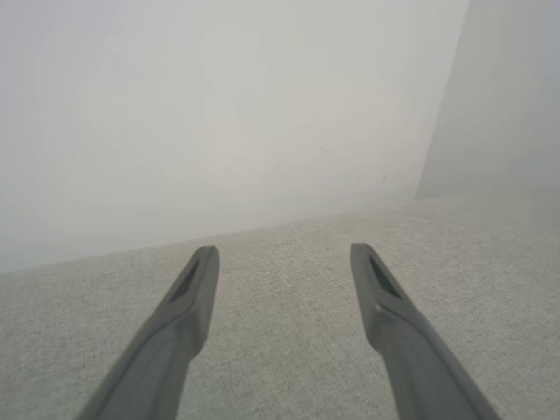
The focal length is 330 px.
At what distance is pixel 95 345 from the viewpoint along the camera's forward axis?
0.605 ft

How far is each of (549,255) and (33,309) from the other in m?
0.40

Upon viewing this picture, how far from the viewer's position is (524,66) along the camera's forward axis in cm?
72.2

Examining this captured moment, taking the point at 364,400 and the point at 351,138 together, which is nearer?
the point at 364,400

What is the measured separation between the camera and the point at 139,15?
356mm

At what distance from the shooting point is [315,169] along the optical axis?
563 millimetres

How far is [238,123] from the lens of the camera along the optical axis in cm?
46.6

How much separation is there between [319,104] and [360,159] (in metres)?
0.14

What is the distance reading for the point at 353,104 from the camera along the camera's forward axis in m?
0.54

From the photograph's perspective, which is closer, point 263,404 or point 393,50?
point 263,404

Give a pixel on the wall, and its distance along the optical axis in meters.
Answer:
(129, 100), 0.393 meters

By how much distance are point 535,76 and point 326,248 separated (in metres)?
0.83

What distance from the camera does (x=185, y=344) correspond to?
3.11 inches

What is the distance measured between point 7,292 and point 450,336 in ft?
0.96

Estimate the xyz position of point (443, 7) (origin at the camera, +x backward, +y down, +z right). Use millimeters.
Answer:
(-537, -347, 280)

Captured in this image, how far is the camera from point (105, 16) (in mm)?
342

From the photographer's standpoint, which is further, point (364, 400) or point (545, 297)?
point (545, 297)

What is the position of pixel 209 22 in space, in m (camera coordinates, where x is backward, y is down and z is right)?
(-0.389, -0.224, -0.083)
